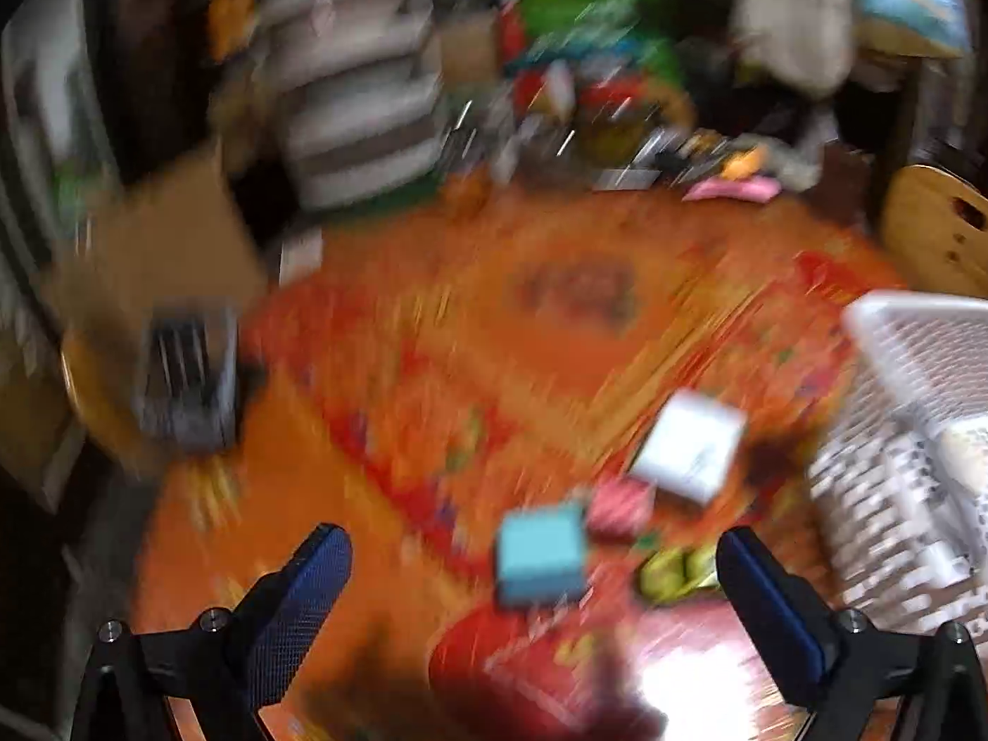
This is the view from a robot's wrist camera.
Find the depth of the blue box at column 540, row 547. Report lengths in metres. Roughly 0.205 metres from the viewpoint.
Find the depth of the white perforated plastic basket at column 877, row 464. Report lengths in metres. Roughly 0.158 metres from the viewpoint.
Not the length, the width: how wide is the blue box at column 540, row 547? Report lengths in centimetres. I'd estimate 4.4 centimetres.
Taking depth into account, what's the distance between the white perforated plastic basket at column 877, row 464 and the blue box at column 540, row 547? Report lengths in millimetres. roughly 172 millimetres
